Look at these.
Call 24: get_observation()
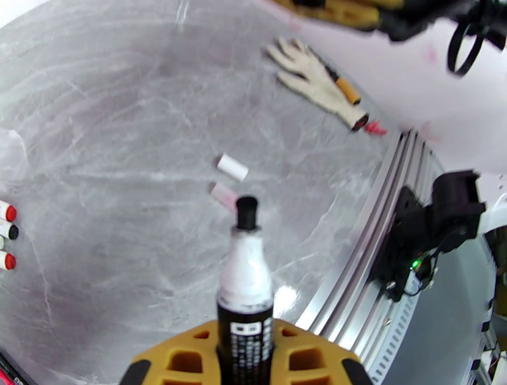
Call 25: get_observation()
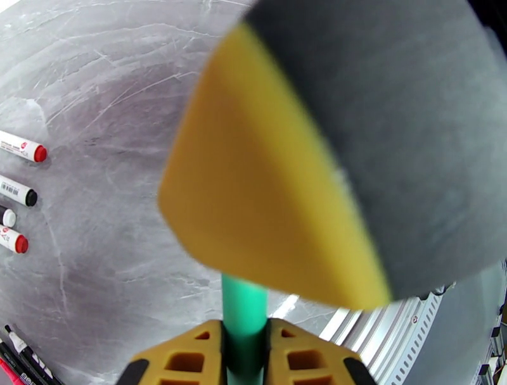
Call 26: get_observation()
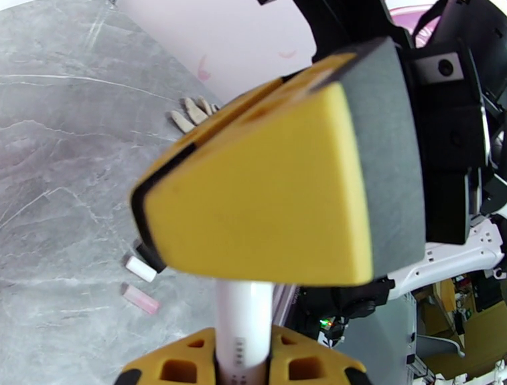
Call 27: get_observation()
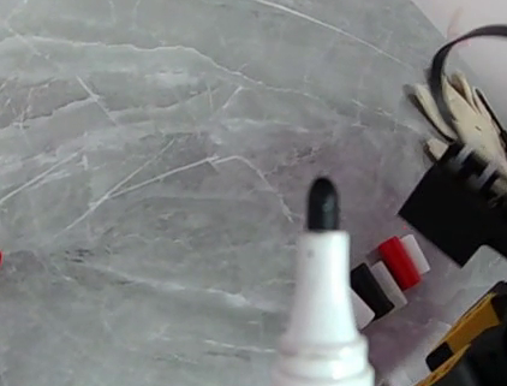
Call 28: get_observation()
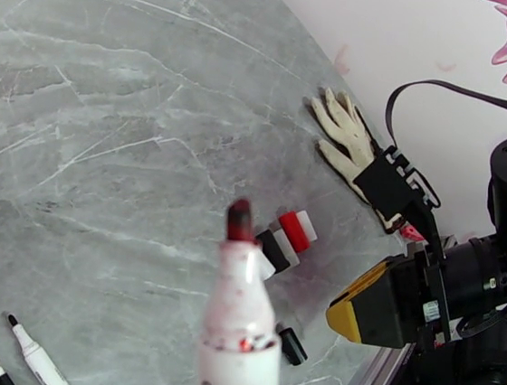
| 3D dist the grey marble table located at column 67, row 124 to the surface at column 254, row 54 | 27.1 cm |
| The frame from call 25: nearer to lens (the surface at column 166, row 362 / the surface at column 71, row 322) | the surface at column 166, row 362 |
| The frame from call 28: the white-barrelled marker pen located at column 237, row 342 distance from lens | 5.9 cm |
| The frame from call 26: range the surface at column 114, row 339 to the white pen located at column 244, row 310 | 23.4 cm |
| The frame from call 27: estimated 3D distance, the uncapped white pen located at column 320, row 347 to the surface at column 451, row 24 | 66.2 cm |
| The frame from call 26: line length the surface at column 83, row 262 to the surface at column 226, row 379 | 23.7 cm |
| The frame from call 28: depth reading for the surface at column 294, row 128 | 44.5 cm |
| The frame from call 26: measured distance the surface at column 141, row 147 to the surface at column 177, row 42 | 33.5 cm |
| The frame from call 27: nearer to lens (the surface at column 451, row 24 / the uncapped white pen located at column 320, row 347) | the uncapped white pen located at column 320, row 347 |
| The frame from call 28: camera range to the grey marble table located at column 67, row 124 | 27.0 cm |
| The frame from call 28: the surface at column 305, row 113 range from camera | 47.4 cm |
